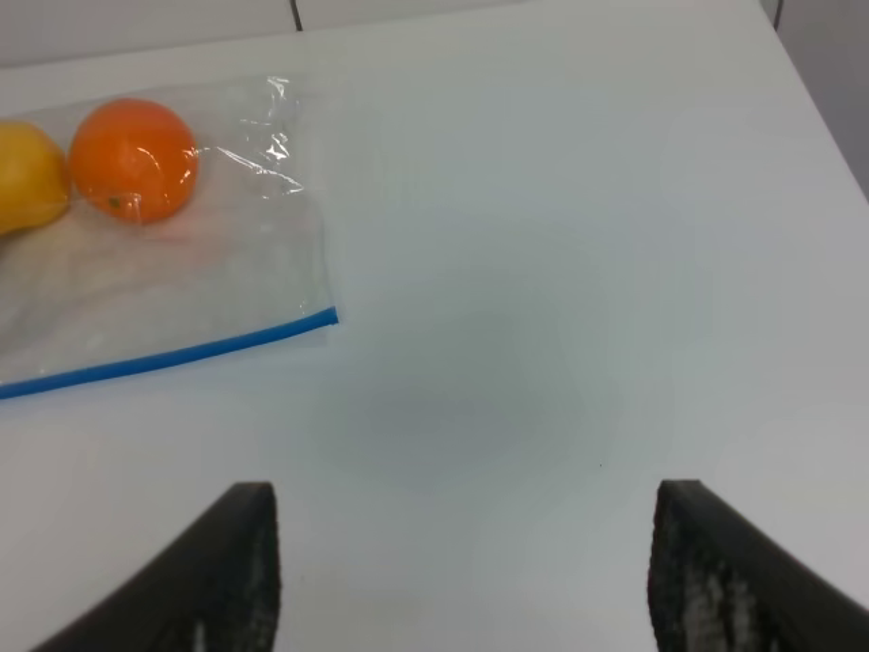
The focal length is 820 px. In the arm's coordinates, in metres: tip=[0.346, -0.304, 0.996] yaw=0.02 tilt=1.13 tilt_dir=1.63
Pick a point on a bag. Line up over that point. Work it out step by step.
Bag: pixel (178, 291)
Going straight down, the gripper lands: below the image
Error right in the image ~ -0.162 m
Error up in the image ~ 0.288 m
Image right, in the arm's axes = (cos(yaw), sin(yaw)) = (cos(0.02), sin(0.02)) = (1.000, 0.020)
Image up, in the arm's axes = (-sin(yaw), cos(yaw)) = (-0.020, 1.000)
Move = error right * image right + error up * image up = -0.162 * (1.000, 0.020) + 0.288 * (-0.020, 1.000) = (-0.168, 0.285) m
New position = tip + move = (0.346, -0.304) + (-0.168, 0.285) = (0.178, -0.019) m
Distance to move = sqrt((-0.168)**2 + 0.285**2) = 0.331 m
Already lined up (within 0.02 m)? 0.331 >= 0.02, so no
